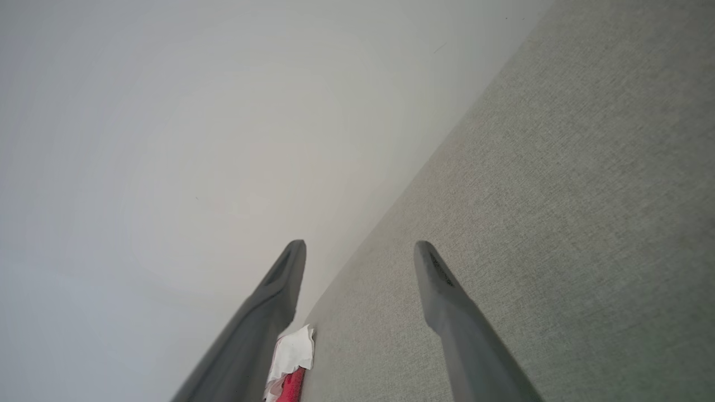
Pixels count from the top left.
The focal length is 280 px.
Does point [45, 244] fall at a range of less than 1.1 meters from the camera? Yep.
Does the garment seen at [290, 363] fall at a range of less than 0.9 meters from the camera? Yep.
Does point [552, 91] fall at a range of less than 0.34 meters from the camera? Yep.
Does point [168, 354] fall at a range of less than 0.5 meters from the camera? Nope.
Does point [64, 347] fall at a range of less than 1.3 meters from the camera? Yep.
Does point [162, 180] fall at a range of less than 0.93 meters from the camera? Yep.
